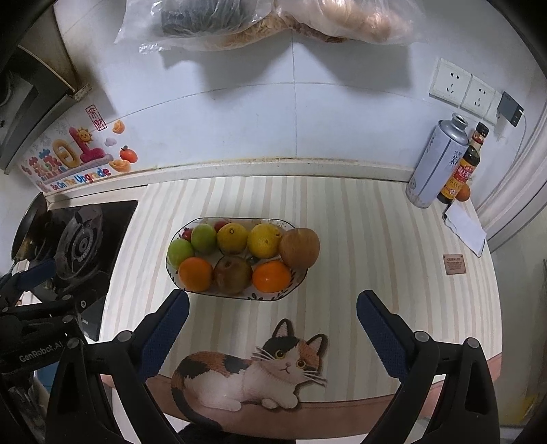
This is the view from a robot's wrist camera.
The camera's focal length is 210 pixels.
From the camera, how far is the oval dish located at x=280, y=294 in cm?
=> 34.1 cm
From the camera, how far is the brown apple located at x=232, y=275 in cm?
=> 32.5 cm
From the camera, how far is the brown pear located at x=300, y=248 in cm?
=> 31.4 cm
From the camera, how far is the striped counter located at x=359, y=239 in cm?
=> 40.2 cm
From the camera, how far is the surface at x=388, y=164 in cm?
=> 44.1 cm
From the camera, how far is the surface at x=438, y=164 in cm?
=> 30.9 cm
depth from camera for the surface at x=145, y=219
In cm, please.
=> 47.7 cm
